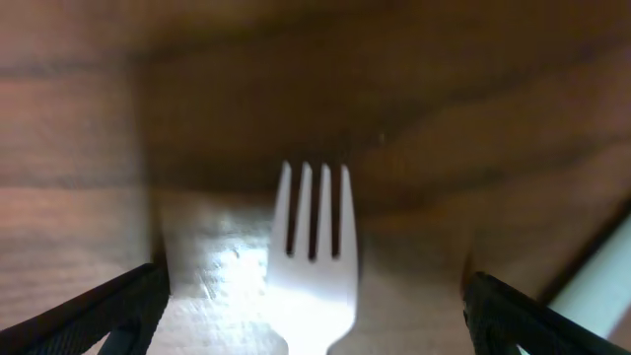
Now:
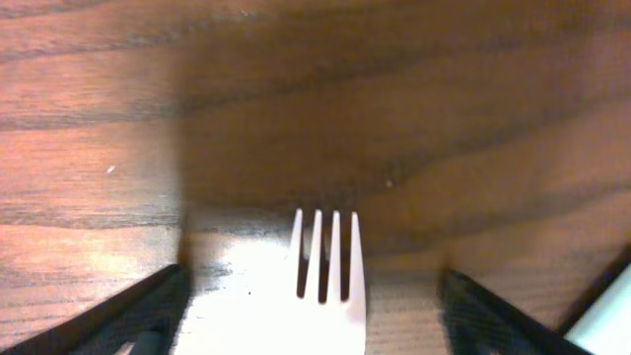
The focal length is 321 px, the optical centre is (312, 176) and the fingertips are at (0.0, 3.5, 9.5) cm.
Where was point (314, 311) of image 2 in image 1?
[303, 274]
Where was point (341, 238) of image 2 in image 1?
[332, 194]
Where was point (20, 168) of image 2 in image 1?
out of view
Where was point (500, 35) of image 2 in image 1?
out of view
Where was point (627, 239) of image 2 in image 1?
[623, 193]
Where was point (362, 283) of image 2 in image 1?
[354, 239]
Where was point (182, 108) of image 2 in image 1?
[158, 55]
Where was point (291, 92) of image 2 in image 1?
[276, 35]
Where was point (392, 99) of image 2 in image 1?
[383, 42]
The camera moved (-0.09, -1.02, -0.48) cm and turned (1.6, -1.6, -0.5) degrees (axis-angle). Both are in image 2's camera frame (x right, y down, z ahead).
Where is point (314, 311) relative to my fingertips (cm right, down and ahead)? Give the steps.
Same point in image 1: (303, 274)
Lens distortion: small
Corrected for the turn = (303, 274) rotated by (-1.6, 1.6, 0.5) degrees = (311, 284)
Disparity in y = 284 − 311 = -27 px
Pixels from centre = 284 − 176 = 108 px
Depth = (focal length × move down − pixels from centre × move ahead) / disparity = (321 × (-1.02) − 108 × (-0.48)) / (-27) = (-327.42 − (-51.84)) / (-27) = -275.58 / (-27) = 10.2 cm
Right of the camera = (x − centre x) × depth / focal length = (314 − 312) × 10.2 / 321 = 0.1 cm
Down from the camera = (y − centre y) × depth / focal length = (311 − 176) × 10.2 / 321 = 4.3 cm
From the fingertips = (right, down, depth) − fingertips = (0.1, 4.3, 10.2) − (0.0, 3.5, 9.5) = (0.1, 0.8, 0.7) cm
Between the fingers? maybe
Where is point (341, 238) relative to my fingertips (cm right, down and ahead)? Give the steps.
Same point in image 1: (332, 194)
Lens distortion: small
Corrected for the turn = (332, 194) rotated by (-1.6, 1.6, 0.5) degrees = (341, 203)
Disparity in y = 203 − 238 = -35 px
Pixels from centre = 203 − 176 = 27 px
Depth = (focal length × move down − pixels from centre × move ahead) / disparity = (321 × (-1.02) − 27 × (-0.48)) / (-35) = (-327.42 − (-12.96)) / (-35) = -314.46 / (-35) = 9.0 cm
Right of the camera = (x − centre x) × depth / focal length = (341 − 312) × 9.0 / 321 = 0.8 cm
Down from the camera = (y − centre y) × depth / focal length = (238 − 176) × 9.0 / 321 = 1.7 cm
From the fingertips = (right, down, depth) − fingertips = (0.8, 1.7, 9.0) − (0.0, 3.5, 9.5) = (0.8, -1.8, -0.5) cm
Between the fingers? no
